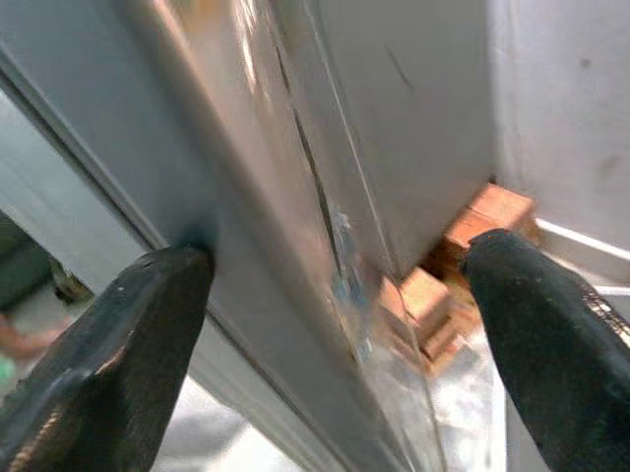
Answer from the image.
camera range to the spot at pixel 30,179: 108 millimetres
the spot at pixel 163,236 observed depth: 95 millimetres
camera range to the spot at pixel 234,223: 89 millimetres
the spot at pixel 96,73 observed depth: 72 millimetres
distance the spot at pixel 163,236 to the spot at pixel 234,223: 19 millimetres
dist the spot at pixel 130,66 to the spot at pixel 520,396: 97 millimetres
